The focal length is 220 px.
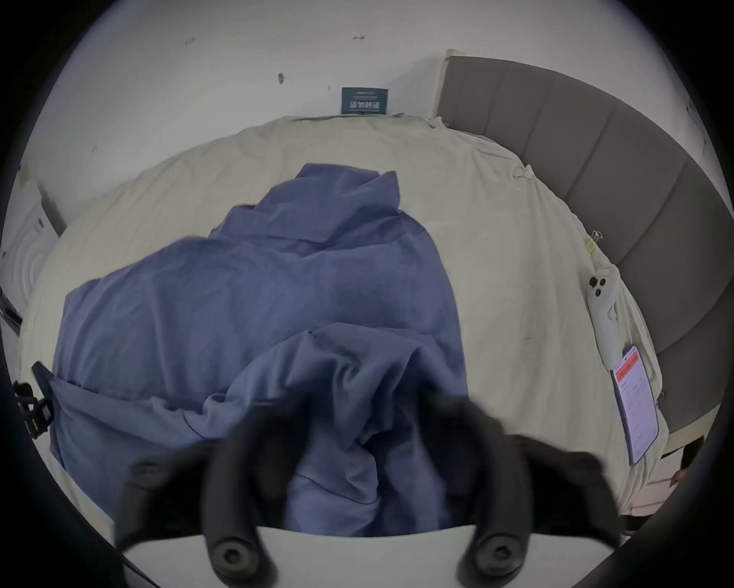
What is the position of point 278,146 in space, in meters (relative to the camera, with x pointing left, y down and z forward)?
(0.189, -0.315, 0.367)

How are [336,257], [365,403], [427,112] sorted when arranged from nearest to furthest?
[365,403] → [336,257] → [427,112]

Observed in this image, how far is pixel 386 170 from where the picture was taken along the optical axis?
29.2 centimetres

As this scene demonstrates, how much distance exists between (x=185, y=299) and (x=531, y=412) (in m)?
0.314

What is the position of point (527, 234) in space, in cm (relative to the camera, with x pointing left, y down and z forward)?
(-21.0, -7.8, 22.8)

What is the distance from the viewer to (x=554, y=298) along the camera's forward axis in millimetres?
179

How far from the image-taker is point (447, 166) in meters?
0.313

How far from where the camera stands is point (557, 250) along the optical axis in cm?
21.9

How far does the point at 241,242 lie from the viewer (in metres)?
0.181

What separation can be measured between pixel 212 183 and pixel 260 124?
561 mm

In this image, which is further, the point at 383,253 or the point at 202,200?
the point at 202,200

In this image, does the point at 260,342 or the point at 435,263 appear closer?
the point at 260,342

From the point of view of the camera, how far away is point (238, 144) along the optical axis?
40.9 cm

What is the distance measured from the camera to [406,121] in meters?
0.538

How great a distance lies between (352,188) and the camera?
0.668ft

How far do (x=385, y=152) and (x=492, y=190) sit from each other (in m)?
0.196

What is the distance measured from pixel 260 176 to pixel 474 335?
14.01 inches

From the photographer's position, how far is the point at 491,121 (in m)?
0.386

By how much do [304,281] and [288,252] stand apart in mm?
33

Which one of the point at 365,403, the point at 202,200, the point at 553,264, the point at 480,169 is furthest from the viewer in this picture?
the point at 480,169

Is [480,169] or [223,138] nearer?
[480,169]

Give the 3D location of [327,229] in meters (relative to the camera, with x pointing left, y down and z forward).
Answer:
(0.037, -0.059, 0.190)

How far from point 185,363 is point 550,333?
0.322 metres
